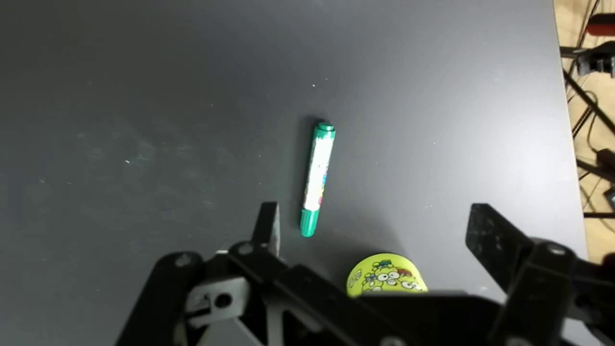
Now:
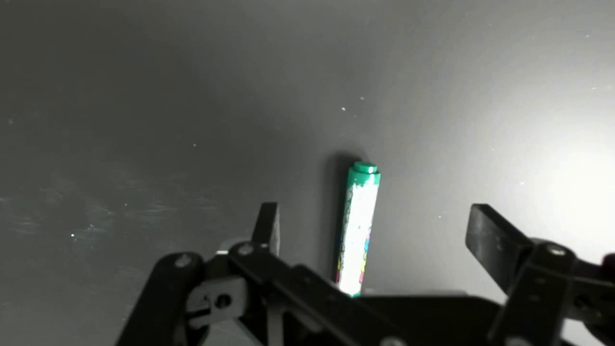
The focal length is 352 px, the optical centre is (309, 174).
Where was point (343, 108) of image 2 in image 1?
[313, 85]
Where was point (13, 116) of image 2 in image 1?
[90, 79]
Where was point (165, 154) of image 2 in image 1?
[191, 110]
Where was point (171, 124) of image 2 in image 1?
[196, 90]
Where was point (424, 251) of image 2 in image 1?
[364, 186]
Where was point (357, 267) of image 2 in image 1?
[317, 193]
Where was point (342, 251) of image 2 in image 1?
[308, 181]
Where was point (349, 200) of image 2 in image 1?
[313, 147]
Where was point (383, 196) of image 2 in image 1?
[337, 146]
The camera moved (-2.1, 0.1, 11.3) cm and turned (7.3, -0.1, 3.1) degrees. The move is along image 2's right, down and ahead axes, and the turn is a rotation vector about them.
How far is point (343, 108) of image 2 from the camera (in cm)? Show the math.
Match in image 1: (313, 85)
Lens distortion: small
With the camera's turn undone = (313, 85) rotated by (-7.3, 0.1, -3.1) degrees = (310, 131)
Disparity in x = 310 - 343 = -33 px
Pixels from centre = 310 - 309 = 1 px
Depth = (focal length * move right - pixels from centre * move ahead) / disparity = (352 * (-2.1) - 1 * 11.3) / (-33) = (-739.2 - 11.3) / (-33) = -750.5 / (-33) = 22.7 cm
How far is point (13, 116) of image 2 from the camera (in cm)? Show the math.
Match in image 1: (90, 79)
Lens distortion: small
With the camera's turn undone = (90, 79) rotated by (-7.3, 0.1, -3.1) degrees = (92, 137)
Disparity in x = 92 - 13 = 79 px
Pixels from centre = 92 - 309 = -217 px
Depth = (focal length * move right - pixels from centre * move ahead) / disparity = (352 * (-2.1) - (-217) * 11.3) / 79 = (-739.2 - (-2452.1)) / 79 = 1712.9 / 79 = 21.7 cm
